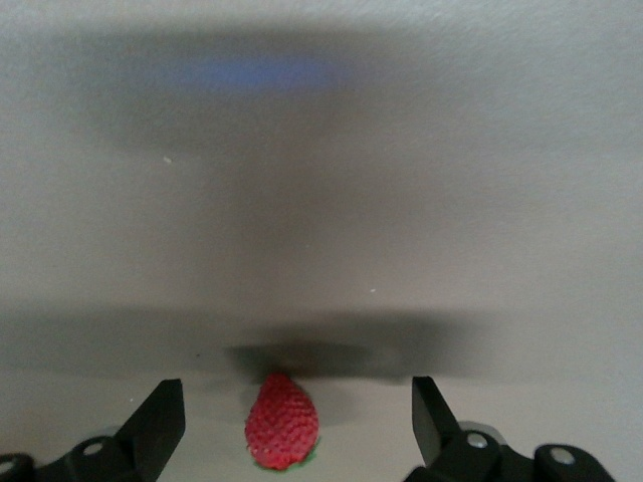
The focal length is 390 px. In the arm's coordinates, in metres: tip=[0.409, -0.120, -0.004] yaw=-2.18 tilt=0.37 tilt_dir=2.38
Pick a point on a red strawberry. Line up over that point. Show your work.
Red strawberry: pixel (282, 424)
Where the gripper would land: (298, 384)
Error right in the image: about -0.005 m
Error up in the image: about -0.008 m
Image right, in the arm's axes = (cos(yaw), sin(yaw)) = (cos(-2.18), sin(-2.18)) = (-0.572, -0.820)
Image up, in the arm's axes = (-sin(yaw), cos(yaw)) = (0.820, -0.572)
Move = error right * image right + error up * image up = -0.005 * (-0.572, -0.820) + (-0.008) * (0.820, -0.572) = (-0.004, 0.009) m
New position = tip + move = (0.409, -0.120) + (-0.004, 0.009) = (0.405, -0.111) m
Distance to move = sqrt((-0.004)^2 + 0.009^2) = 0.010 m
Lined up before the move (within 0.02 m)? 0.010 < 0.02, so yes
